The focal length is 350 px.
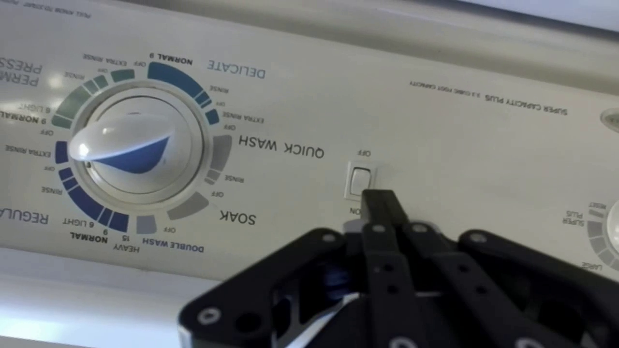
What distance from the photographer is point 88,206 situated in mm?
188

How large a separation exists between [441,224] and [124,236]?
0.173 metres

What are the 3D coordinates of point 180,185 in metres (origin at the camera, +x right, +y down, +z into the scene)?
(-0.070, 0.006, 0.190)

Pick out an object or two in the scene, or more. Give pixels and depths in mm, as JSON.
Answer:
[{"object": "small white rocker switch", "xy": [361, 179], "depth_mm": 197}, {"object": "large cycle knob", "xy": [137, 145], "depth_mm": 161}]

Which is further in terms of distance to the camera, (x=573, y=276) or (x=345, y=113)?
(x=345, y=113)

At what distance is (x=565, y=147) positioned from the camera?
21.1 cm

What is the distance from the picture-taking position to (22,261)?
0.583 feet

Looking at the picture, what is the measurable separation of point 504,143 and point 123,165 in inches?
8.26

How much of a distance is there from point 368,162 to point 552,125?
0.380 feet

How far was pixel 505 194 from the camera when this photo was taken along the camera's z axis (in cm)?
20.4

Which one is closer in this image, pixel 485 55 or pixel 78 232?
pixel 78 232

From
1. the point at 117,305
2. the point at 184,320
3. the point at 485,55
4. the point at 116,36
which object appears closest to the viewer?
the point at 184,320

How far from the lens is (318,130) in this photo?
19.9 centimetres

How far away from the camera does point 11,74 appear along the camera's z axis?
18.9cm

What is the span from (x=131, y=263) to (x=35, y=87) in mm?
107

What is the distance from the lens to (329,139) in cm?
19.8

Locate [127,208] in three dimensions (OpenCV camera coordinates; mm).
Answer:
(-98, 17, 189)

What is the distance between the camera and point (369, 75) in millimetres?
207
